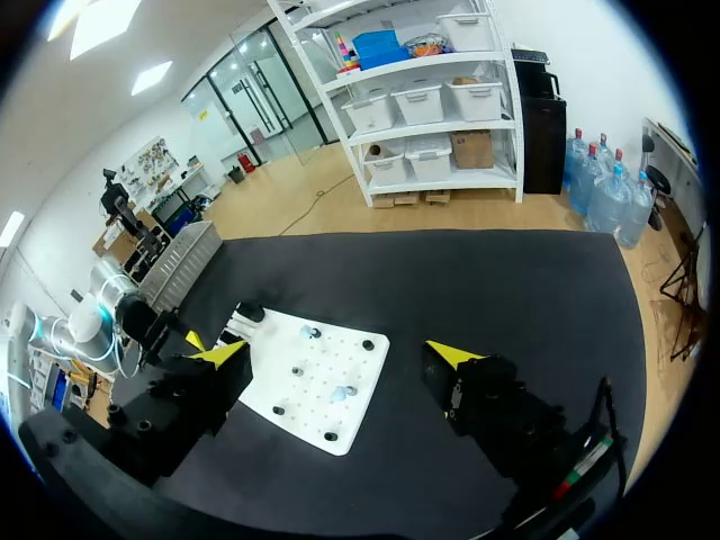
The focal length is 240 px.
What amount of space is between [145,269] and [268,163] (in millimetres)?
2954

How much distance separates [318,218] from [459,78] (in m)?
1.548

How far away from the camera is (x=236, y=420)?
0.267 meters

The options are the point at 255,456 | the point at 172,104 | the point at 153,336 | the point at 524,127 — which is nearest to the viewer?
the point at 255,456

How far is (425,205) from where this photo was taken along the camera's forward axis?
161.6cm

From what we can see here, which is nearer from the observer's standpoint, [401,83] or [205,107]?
[401,83]

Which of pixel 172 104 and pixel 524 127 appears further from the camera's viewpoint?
pixel 172 104

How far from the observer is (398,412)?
21.6 centimetres

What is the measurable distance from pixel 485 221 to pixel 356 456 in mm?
1481

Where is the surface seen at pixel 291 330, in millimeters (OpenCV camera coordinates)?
(-80, 101, 341)

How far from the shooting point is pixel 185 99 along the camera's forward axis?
125.28 inches

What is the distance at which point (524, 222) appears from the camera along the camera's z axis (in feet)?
3.779

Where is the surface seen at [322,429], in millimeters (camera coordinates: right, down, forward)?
(-27, 192, 225)

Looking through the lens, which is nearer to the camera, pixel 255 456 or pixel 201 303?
pixel 255 456

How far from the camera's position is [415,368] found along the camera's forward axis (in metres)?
0.243

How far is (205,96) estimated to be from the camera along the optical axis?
3.129 m

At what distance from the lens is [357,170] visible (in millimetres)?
1623

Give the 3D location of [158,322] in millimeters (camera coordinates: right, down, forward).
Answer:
(-330, 105, 313)

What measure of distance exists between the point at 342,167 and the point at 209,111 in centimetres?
332.5

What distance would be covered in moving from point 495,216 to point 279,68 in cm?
345.0

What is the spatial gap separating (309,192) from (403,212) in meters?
1.173

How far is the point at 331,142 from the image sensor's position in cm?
342.5

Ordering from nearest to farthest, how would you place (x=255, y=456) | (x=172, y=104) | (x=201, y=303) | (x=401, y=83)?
1. (x=255, y=456)
2. (x=201, y=303)
3. (x=401, y=83)
4. (x=172, y=104)
